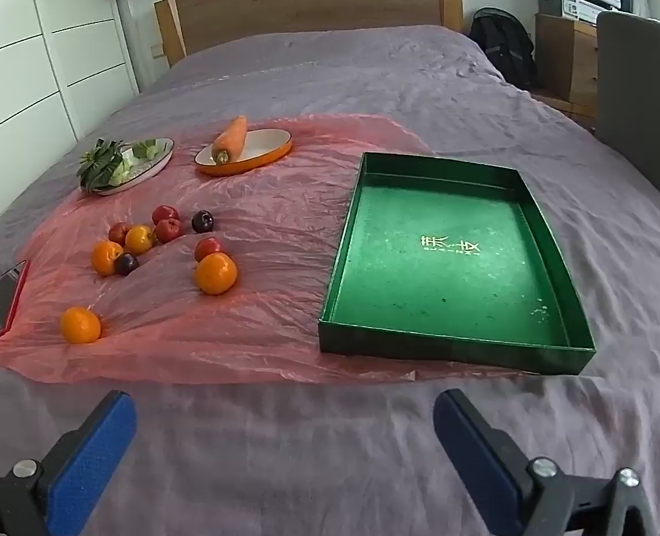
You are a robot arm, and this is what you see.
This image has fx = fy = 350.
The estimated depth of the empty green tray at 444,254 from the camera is 34 cm.
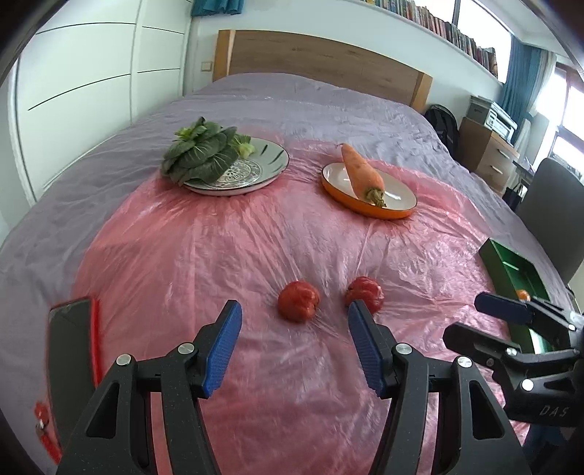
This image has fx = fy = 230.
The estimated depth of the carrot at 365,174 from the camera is 31 cm.
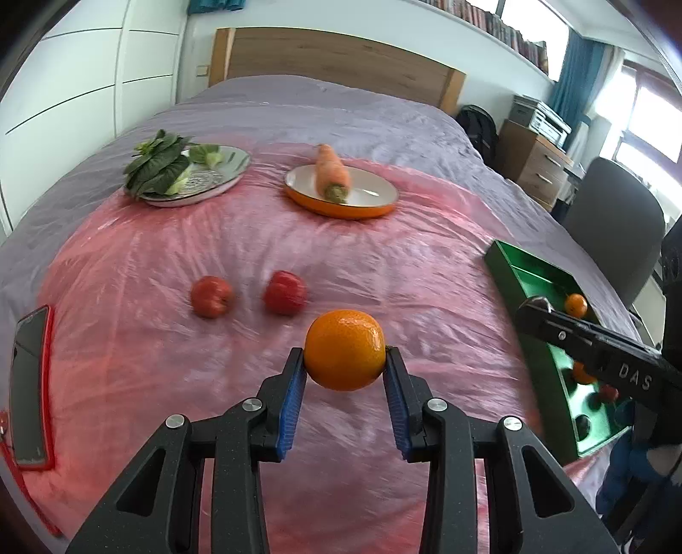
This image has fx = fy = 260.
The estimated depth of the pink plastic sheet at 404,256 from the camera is 27 cm.
